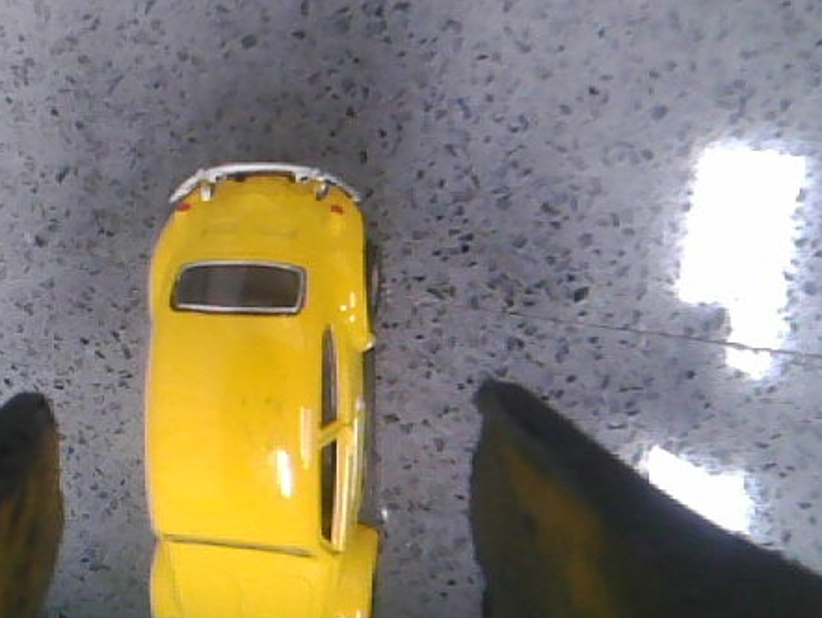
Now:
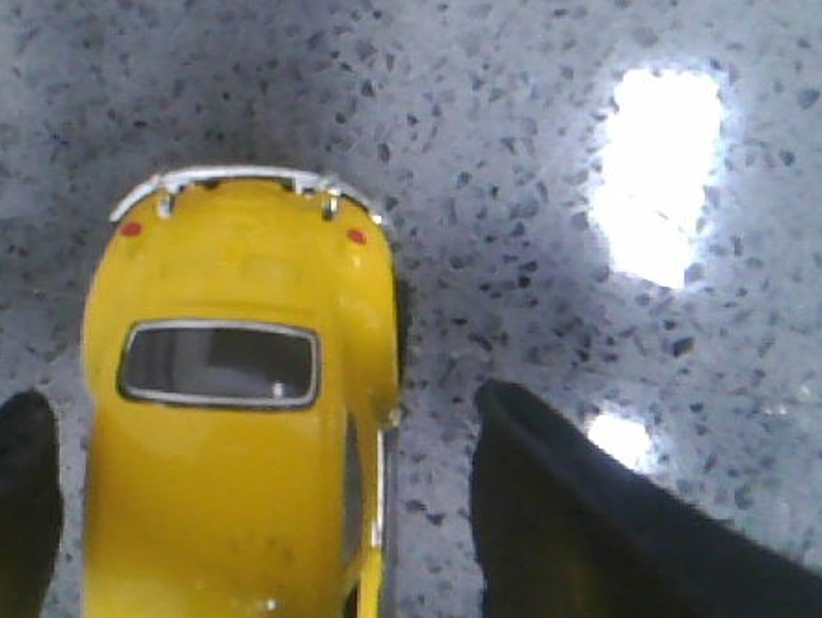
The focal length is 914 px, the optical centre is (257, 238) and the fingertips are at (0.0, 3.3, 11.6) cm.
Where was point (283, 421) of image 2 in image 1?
[278, 322]
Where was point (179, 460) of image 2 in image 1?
[209, 347]
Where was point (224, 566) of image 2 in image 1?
[236, 415]
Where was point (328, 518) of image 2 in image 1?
[308, 387]
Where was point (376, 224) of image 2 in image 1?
[354, 202]
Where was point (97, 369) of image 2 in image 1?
[157, 290]
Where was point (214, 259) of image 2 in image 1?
[238, 223]
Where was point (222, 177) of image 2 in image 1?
[246, 172]
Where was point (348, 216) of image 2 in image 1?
[333, 197]
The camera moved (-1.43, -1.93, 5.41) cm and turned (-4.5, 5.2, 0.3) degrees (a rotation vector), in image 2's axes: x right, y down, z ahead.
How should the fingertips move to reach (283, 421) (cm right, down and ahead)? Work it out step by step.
Same point in image 1: (278, 322)
Lens distortion: small
With the camera's turn undone = (278, 322) rotated by (4.5, -5.2, -0.3) degrees = (195, 250)
Disparity in y = 250 - 421 = -171 px
Pixels from centre = 250 - 238 = 12 px
Depth = (focal length * move down - pixels from centre * move ahead) / disparity = (914 * (-1.93) - 12 * 5.41) / (-171) = (-1764.02 - 64.92) / (-171) = -1828.94 / (-171) = 10.7 cm
Right of the camera = (x - centre x) * depth / focal length = (283 - 257) * 10.7 / 914 = 0.3 cm
Down from the camera = (y - centre y) * depth / focal length = (421 - 238) * 10.7 / 914 = 2.1 cm
Offset = (right, down, depth) - fingertips = (0.3, 2.1, 10.7) - (0.0, 3.3, 11.6) = (0.3, -1.2, -0.9) cm
Would closing now pinch that exact spot? maybe
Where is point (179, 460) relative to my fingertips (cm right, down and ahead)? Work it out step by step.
Same point in image 1: (209, 347)
Lens distortion: small
With the camera's turn undone = (209, 347) rotated by (4.5, -5.2, -0.3) degrees = (126, 276)
Disparity in y = 276 - 460 = -184 px
Pixels from centre = 276 - 238 = 38 px
Depth = (focal length * move down - pixels from centre * move ahead) / disparity = (914 * (-1.93) - 38 * 5.41) / (-184) = (-1764.02 - 205.58) / (-184) = -1969.6 / (-184) = 10.7 cm
Right of the camera = (x - centre x) * depth / focal length = (179 - 257) * 10.7 / 914 = -0.9 cm
Down from the camera = (y - centre y) * depth / focal length = (460 - 238) * 10.7 / 914 = 2.6 cm
Offset = (right, down, depth) - fingertips = (-0.9, 2.6, 10.7) - (0.0, 3.3, 11.6) = (-0.9, -0.7, -0.9) cm
Would closing now pinch that exact spot? yes
